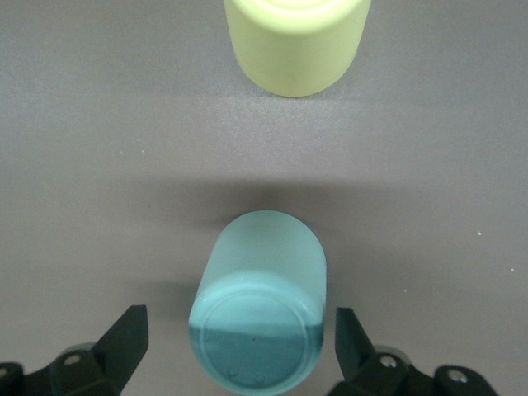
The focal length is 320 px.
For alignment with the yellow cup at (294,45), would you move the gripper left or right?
Right.

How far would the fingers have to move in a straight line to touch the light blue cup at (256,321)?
Roughly 43 mm.

